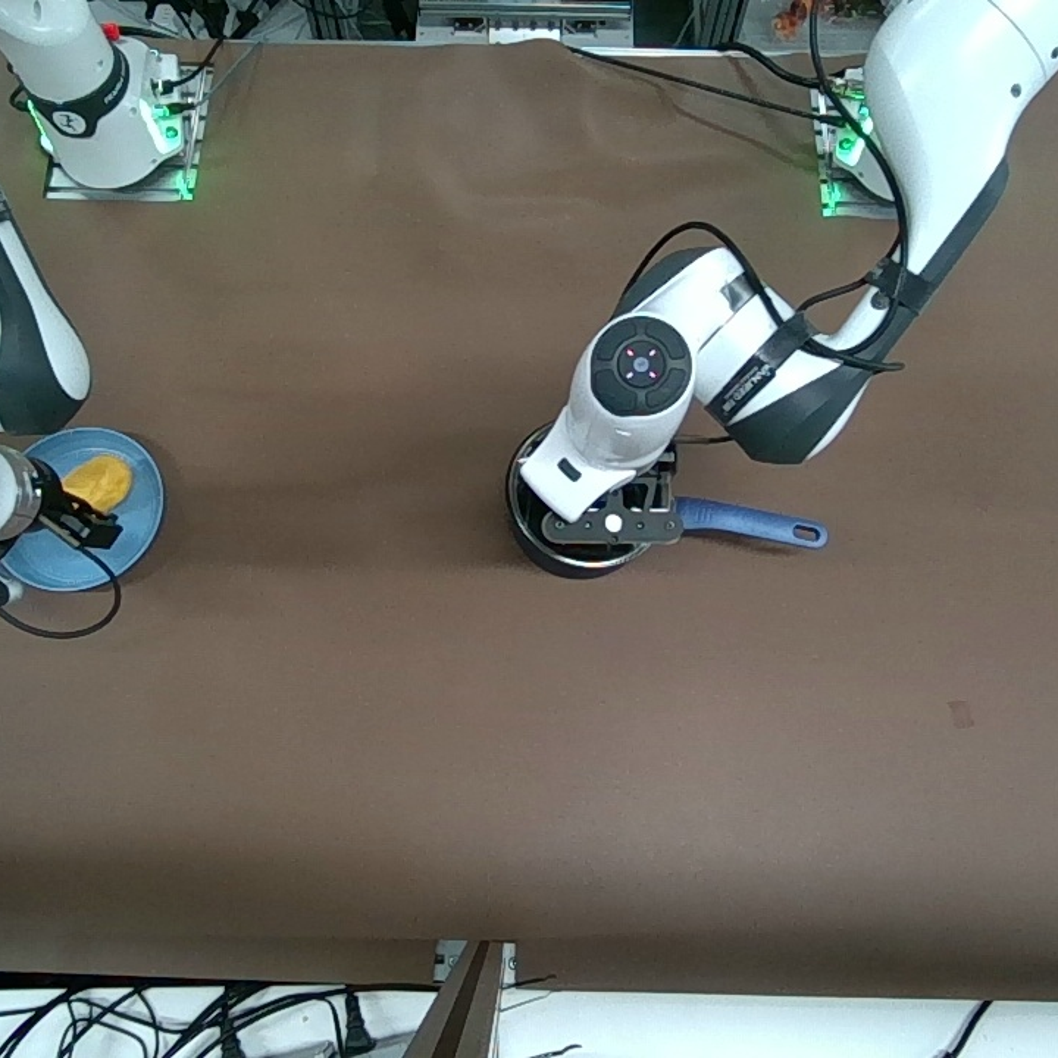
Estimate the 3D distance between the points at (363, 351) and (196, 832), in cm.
58.7
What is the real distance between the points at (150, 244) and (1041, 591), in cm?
116.0
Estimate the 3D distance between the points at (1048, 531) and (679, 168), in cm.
64.1
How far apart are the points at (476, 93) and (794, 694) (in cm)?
88.4
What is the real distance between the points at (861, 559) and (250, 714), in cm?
70.8
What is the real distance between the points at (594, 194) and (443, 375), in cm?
32.4
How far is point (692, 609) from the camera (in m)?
1.08
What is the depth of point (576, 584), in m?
1.08
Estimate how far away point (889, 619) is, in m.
1.07
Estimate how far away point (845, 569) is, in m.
1.09
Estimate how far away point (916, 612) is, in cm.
107.8
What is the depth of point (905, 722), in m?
1.04
